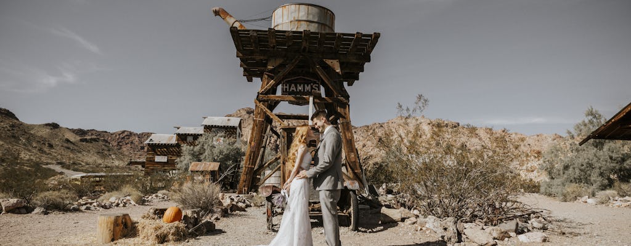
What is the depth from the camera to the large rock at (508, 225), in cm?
550.0
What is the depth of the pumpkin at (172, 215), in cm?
563.7
